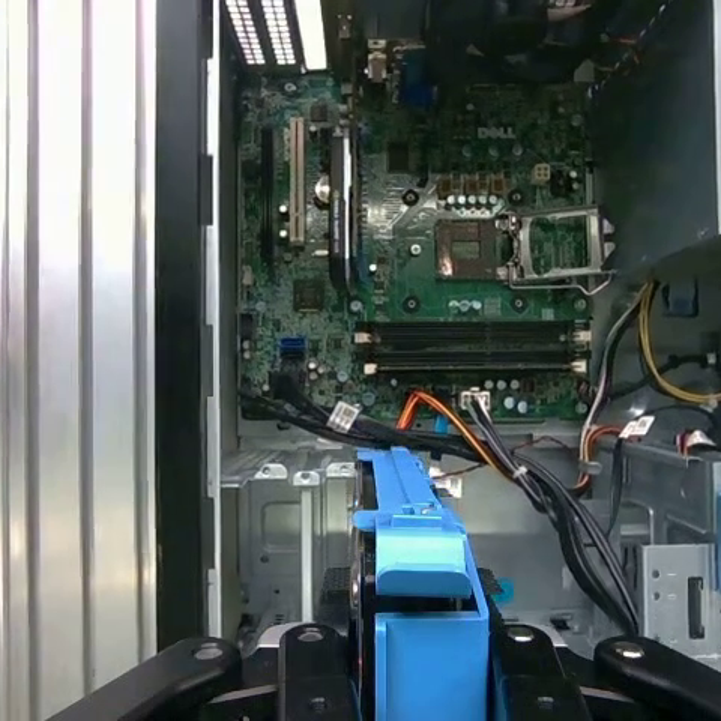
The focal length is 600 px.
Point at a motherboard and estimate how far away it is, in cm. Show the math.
Position in the image: (421, 236)
Opposite edges: (241, 246), (600, 251)
Size in the image = sqrt((600 - 241)**2 + (251 - 246)**2) = 359 px
Real size ~ 24.2 cm
Depth = focal length * real size / size in the image = 600 * 24.2 / 359 = 40.4 cm
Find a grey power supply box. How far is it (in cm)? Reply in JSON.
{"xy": [718, 123], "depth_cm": 27.7}
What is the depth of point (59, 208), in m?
0.435
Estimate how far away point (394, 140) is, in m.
0.418
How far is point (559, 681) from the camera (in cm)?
9.5
